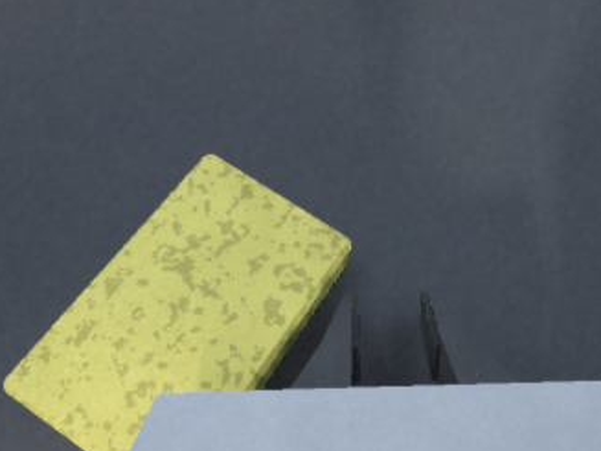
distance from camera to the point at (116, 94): 21 cm
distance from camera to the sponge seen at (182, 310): 15 cm
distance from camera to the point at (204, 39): 22 cm
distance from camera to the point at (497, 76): 21 cm
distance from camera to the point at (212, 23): 23 cm
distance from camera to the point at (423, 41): 22 cm
